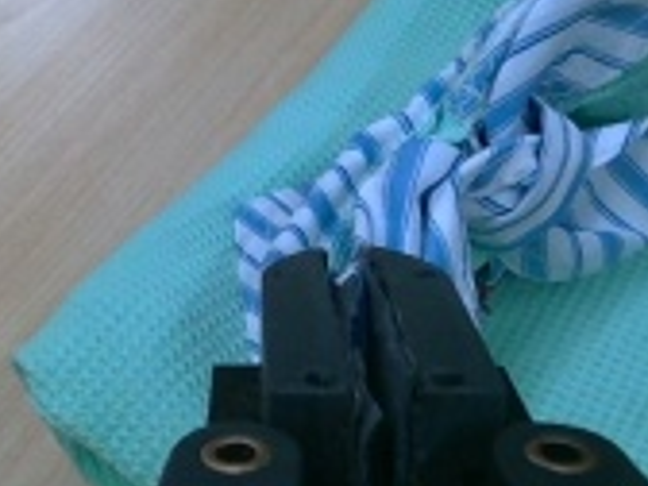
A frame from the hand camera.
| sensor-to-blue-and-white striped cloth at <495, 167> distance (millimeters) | 146 |
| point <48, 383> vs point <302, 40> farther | point <302, 40> |
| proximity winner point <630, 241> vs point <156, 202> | point <630, 241> |
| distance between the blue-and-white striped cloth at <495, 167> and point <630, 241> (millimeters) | 42 |
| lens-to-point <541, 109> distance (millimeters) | 151 |
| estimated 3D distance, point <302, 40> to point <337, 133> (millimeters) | 40 |
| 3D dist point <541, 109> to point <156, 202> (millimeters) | 96 |
